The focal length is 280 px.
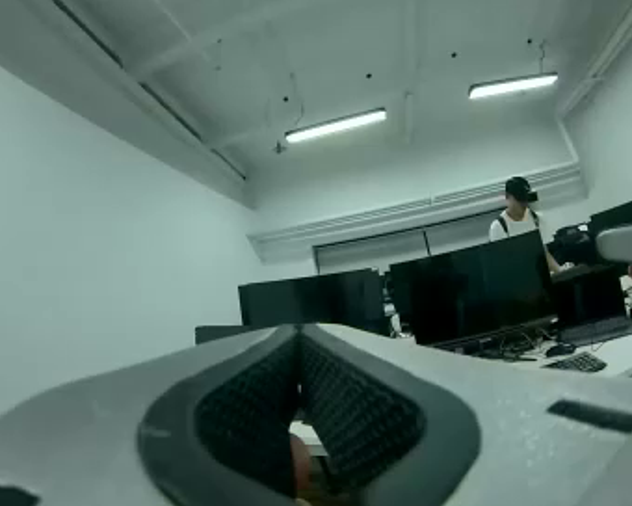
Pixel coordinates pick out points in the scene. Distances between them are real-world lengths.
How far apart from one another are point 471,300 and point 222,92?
10.826 feet

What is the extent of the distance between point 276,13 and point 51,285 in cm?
267.9

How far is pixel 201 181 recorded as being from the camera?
3.486 m

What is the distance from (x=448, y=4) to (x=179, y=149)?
11.544ft

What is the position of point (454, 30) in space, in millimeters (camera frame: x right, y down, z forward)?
(1622, -2366, 2351)

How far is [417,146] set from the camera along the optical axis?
4113mm

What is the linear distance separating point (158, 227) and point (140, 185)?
434mm

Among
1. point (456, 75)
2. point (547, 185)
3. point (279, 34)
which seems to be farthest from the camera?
point (547, 185)

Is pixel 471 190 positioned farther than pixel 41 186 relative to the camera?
Yes

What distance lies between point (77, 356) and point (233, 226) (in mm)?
2708

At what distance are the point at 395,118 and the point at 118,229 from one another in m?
3.845

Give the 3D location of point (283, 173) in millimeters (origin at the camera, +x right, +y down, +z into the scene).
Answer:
(-551, -1340, 4628)

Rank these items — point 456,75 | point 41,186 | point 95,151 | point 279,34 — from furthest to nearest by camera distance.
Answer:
point 456,75, point 279,34, point 95,151, point 41,186

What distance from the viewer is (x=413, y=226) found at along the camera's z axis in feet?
14.455

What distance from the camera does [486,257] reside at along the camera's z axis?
1041 mm

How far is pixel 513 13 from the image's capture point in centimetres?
208.5

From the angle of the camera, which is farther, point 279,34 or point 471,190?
point 471,190

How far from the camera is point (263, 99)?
314.4cm

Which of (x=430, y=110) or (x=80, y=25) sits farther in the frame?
(x=430, y=110)

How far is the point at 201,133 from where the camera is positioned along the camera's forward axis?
3.480 meters

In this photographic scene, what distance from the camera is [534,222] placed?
192.6 centimetres

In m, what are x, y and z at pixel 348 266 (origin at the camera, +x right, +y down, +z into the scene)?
(0.529, 0.233, 4.638)

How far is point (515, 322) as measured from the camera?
3.423 ft
